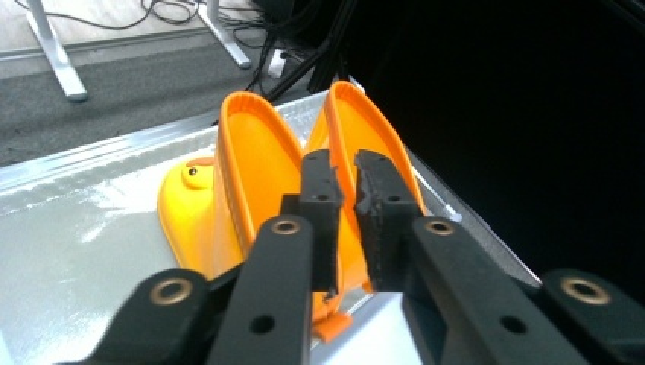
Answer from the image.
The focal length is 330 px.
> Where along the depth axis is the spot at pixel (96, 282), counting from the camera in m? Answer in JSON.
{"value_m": 0.28}
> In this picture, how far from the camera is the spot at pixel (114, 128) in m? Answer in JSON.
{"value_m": 1.28}
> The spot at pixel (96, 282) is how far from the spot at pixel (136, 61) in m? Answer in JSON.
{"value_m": 1.52}
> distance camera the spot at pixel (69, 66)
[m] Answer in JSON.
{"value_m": 1.31}
